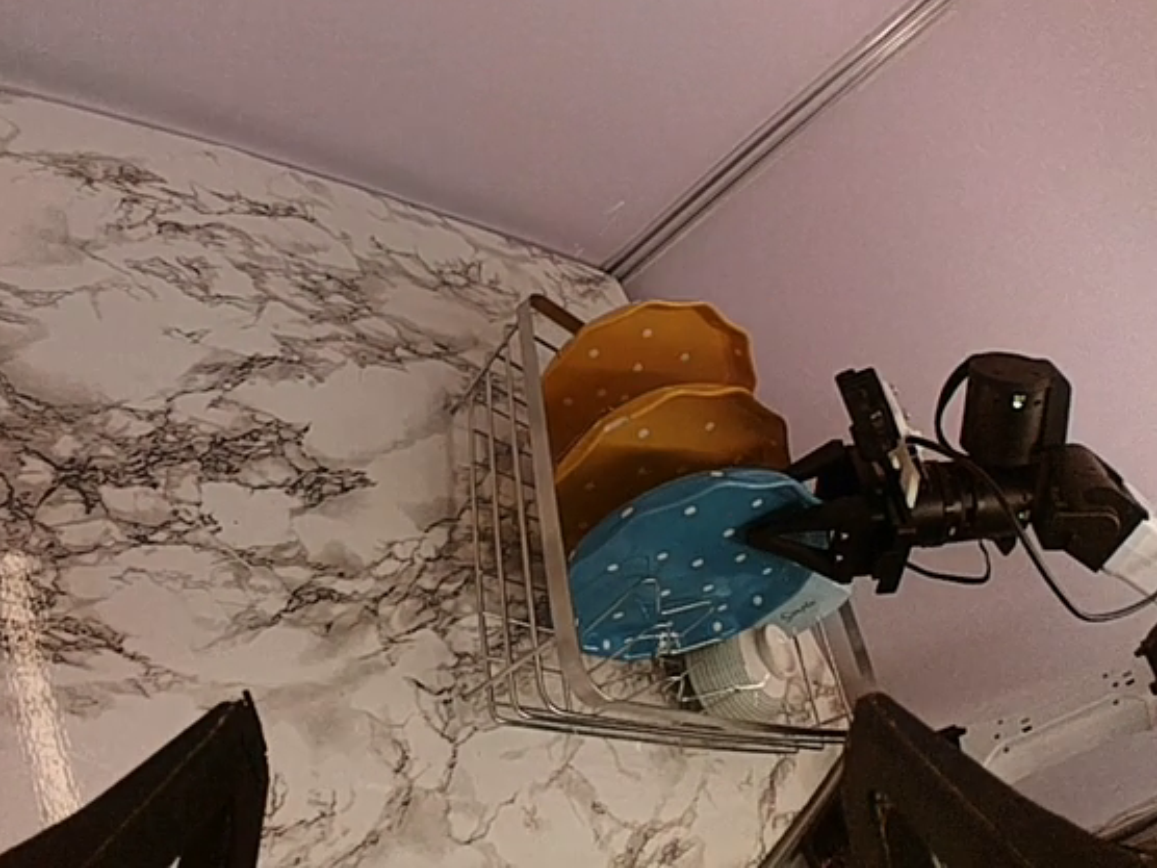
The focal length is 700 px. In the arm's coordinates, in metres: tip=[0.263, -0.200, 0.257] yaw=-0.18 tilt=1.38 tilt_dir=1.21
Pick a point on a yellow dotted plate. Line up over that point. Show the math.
Yellow dotted plate: at (673, 431)
Where the gripper would land: (139, 859)
Error right in the image ~ 0.217 m
Error up in the image ~ 0.304 m
Image right, in the arm's axes = (cos(yaw), sin(yaw)) = (cos(-0.18), sin(-0.18)) = (0.984, -0.179)
Image up, in the arm's axes = (-sin(yaw), cos(yaw)) = (0.179, 0.984)
Move = error right * image right + error up * image up = 0.217 * (0.984, -0.179) + 0.304 * (0.179, 0.984) = (0.268, 0.260) m
New position = tip + move = (0.263, -0.200) + (0.268, 0.260) = (0.531, 0.060) m
Distance to move = sqrt(0.268**2 + 0.260**2) = 0.373 m
Already lined up (within 0.02 m)? 0.373 >= 0.02, so no
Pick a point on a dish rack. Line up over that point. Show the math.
Dish rack: at (512, 546)
Where the gripper would land: (139, 859)
Error right in the image ~ 0.195 m
Error up in the image ~ 0.277 m
Image right, in the arm's axes = (cos(yaw), sin(yaw)) = (cos(-0.18), sin(-0.18)) = (0.984, -0.179)
Image up, in the arm's axes = (-sin(yaw), cos(yaw)) = (0.179, 0.984)
Move = error right * image right + error up * image up = 0.195 * (0.984, -0.179) + 0.277 * (0.179, 0.984) = (0.241, 0.238) m
New position = tip + move = (0.263, -0.200) + (0.241, 0.238) = (0.504, 0.038) m
Distance to move = sqrt(0.241**2 + 0.238**2) = 0.339 m
Already lined up (within 0.02 m)? 0.339 >= 0.02, so no
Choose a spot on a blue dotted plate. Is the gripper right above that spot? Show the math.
Blue dotted plate: at (664, 577)
Where the gripper would land: (139, 859)
Error right in the image ~ 0.247 m
Error up in the image ~ 0.223 m
Image right, in the arm's axes = (cos(yaw), sin(yaw)) = (cos(-0.18), sin(-0.18)) = (0.984, -0.179)
Image up, in the arm's axes = (-sin(yaw), cos(yaw)) = (0.179, 0.984)
Move = error right * image right + error up * image up = 0.247 * (0.984, -0.179) + 0.223 * (0.179, 0.984) = (0.283, 0.175) m
New position = tip + move = (0.263, -0.200) + (0.283, 0.175) = (0.546, -0.025) m
Distance to move = sqrt(0.283**2 + 0.175**2) = 0.333 m
Lined up (within 0.02 m)? 0.333 >= 0.02, so no
